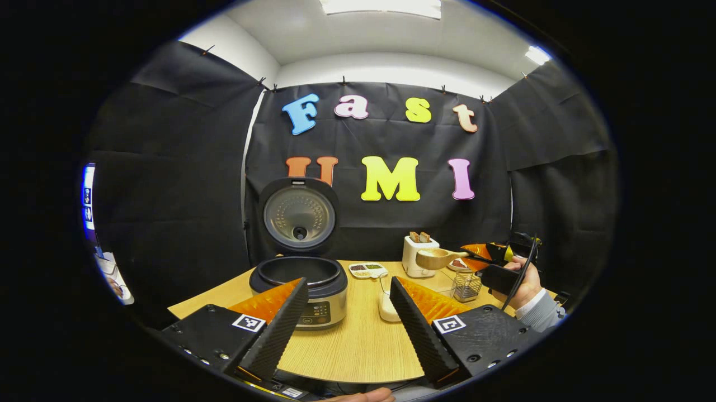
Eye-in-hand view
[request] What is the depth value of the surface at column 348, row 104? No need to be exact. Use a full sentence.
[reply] The estimated depth of the surface at column 348, row 104 from the camera is 39 inches.
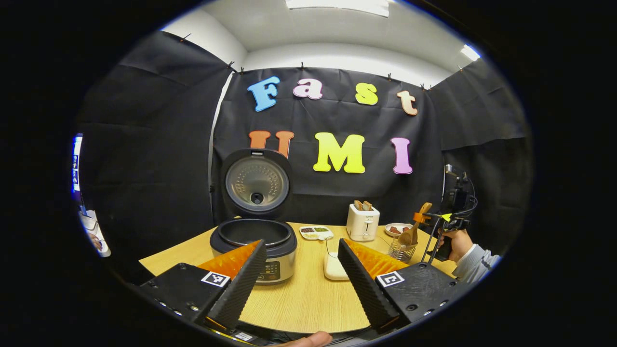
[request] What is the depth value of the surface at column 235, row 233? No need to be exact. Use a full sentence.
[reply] The estimated depth of the surface at column 235, row 233 from the camera is 15 inches.
